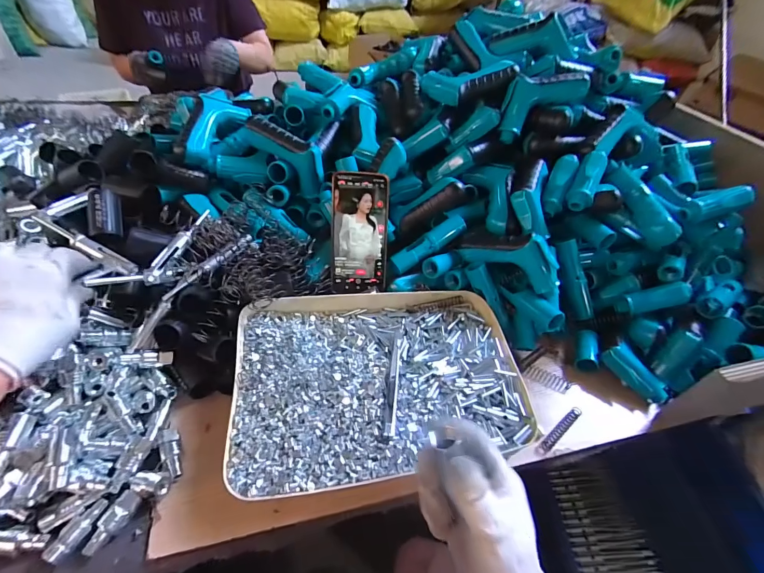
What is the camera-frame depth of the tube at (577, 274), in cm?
51.3
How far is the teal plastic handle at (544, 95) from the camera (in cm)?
51.9
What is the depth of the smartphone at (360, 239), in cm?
49.5
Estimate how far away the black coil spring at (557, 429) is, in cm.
43.4
